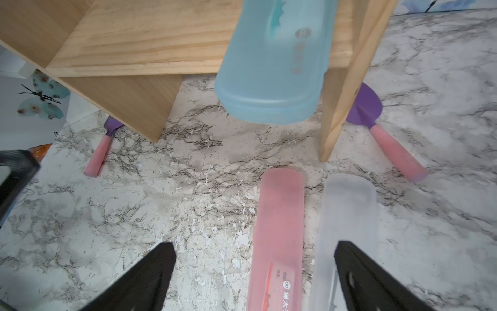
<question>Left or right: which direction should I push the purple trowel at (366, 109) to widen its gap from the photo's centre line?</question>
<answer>right</answer>
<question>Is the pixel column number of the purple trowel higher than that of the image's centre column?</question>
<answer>yes</answer>
